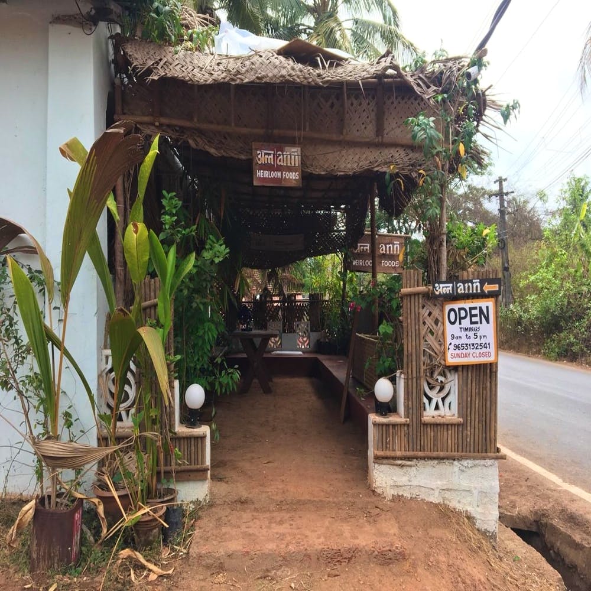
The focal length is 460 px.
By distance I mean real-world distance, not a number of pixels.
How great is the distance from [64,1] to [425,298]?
3342 mm

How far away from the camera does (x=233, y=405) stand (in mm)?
5898

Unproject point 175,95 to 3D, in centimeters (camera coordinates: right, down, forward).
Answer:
(-93, -156, 359)

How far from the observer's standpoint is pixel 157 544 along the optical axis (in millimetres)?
2756

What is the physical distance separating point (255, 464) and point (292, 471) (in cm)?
37

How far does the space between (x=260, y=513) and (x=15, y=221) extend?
2666 mm

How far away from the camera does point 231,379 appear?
3.57 metres

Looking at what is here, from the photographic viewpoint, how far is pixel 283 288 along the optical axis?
11.1 meters

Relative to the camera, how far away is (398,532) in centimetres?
295

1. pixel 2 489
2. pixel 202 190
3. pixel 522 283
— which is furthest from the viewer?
pixel 522 283

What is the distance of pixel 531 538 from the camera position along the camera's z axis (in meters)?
4.08

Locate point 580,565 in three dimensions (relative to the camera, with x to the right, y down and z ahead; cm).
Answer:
(223, 211, 360)

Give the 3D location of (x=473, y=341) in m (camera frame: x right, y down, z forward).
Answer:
(1.27, 0.33, 3.30)

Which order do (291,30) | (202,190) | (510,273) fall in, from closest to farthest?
(202,190), (291,30), (510,273)

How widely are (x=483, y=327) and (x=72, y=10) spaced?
368 centimetres

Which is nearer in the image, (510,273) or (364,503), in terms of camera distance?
(364,503)

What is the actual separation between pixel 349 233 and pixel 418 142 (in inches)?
150

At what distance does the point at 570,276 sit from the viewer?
1491 cm

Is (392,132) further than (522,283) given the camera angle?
No

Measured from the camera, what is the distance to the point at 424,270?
3672 mm

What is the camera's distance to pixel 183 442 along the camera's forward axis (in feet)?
10.6

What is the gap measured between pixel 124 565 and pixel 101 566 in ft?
0.42

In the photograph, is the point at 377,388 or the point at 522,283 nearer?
the point at 377,388
